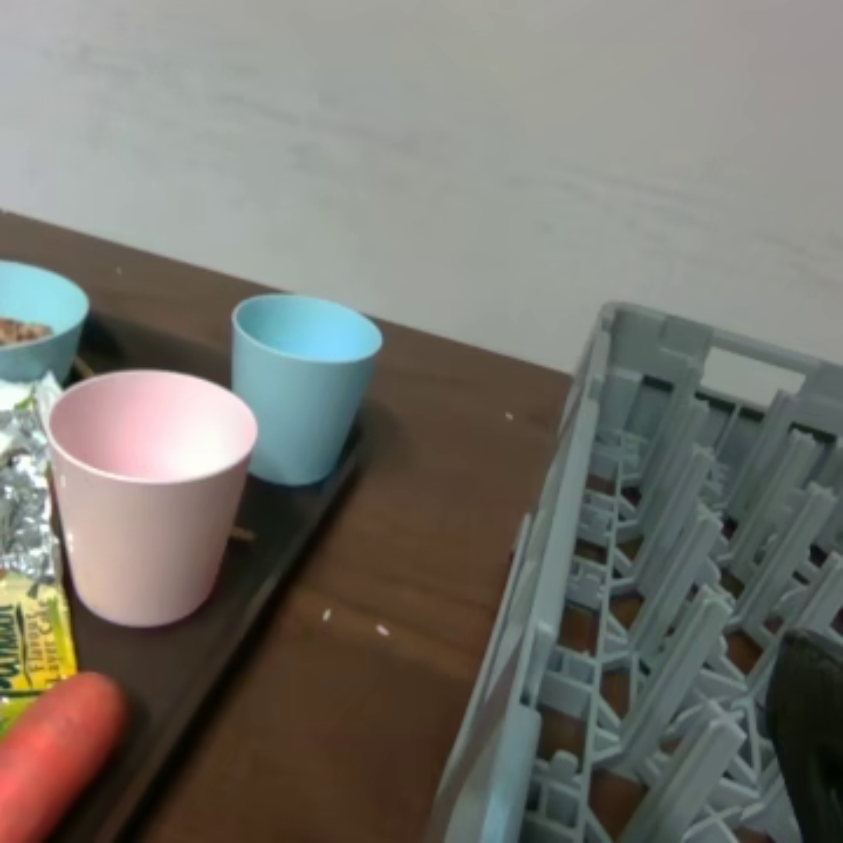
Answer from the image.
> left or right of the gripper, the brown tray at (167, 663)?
Pretty sure it's left.
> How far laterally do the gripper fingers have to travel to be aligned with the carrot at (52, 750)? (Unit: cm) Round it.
For the carrot at (52, 750): 10 cm to the left.
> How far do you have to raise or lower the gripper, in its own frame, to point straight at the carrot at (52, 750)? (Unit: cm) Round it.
For the arm to point straight at the carrot at (52, 750), its up/down shift in the gripper's frame is 12 cm down.
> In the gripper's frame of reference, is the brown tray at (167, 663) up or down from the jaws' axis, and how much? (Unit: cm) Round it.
The up/down move of the end effector in its own frame that lines it up with the brown tray at (167, 663) is 14 cm down.
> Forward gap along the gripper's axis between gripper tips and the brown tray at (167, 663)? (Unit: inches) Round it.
6 in.
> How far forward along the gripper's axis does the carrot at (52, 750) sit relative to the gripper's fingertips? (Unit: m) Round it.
I'd say 0.09 m.
